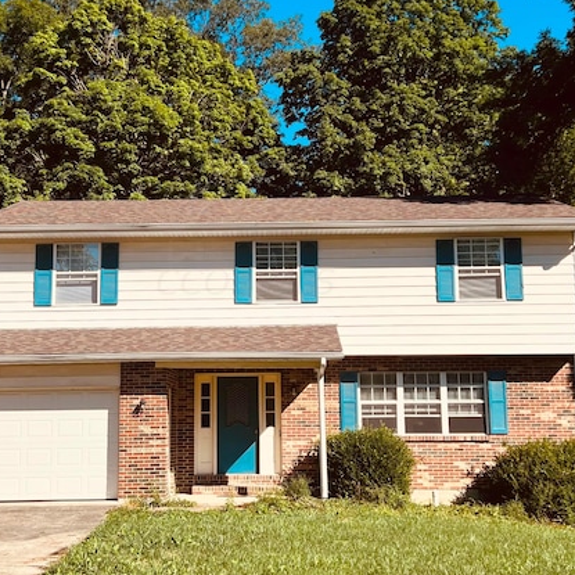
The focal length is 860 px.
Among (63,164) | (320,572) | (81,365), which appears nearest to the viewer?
(320,572)

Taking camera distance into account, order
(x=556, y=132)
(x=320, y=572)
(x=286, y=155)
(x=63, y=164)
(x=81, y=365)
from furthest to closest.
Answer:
(x=286, y=155) → (x=63, y=164) → (x=556, y=132) → (x=81, y=365) → (x=320, y=572)

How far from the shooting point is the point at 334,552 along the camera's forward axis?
928 cm

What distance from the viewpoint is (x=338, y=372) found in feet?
51.8

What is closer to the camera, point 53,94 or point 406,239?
point 406,239

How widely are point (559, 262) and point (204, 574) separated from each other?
10.3m

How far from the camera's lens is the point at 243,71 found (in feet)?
113

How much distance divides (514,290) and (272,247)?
4499mm

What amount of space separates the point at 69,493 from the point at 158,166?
1399 cm

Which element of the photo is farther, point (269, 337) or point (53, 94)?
point (53, 94)

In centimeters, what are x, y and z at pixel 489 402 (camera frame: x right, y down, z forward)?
(362, 206, 1572)

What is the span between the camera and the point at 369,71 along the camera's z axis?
29.3 meters

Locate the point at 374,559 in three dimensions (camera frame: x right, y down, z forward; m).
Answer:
(0.89, 2.78, 8.92)

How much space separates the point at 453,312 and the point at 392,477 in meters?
3.35

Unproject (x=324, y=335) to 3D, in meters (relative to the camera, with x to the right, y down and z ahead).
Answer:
(0.65, 0.85, 15.24)

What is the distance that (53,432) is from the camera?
1452 centimetres

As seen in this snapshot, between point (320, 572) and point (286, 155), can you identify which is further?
point (286, 155)

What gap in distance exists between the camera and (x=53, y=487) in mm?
14357

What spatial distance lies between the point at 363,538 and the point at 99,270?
8.00m

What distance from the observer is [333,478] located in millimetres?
14673

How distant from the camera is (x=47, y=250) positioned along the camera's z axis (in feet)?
52.5

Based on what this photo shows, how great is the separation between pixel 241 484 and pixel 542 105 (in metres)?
10.6

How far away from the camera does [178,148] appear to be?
85.5ft
